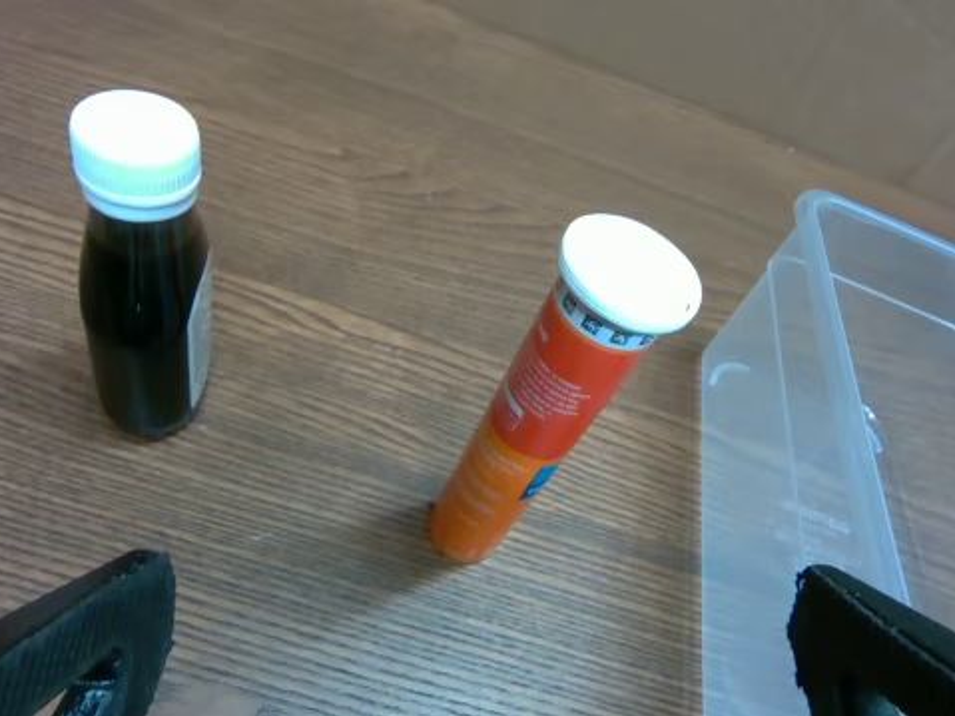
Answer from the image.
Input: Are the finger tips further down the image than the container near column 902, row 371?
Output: yes
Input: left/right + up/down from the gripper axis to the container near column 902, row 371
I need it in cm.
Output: 23.3 cm to the right / 9.0 cm down
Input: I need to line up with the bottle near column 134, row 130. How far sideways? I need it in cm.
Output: 8.5 cm to the left
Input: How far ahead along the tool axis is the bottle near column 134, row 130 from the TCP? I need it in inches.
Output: 3.8 in
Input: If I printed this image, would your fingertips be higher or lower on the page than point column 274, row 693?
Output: higher
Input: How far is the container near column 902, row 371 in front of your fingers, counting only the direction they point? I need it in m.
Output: 0.246 m
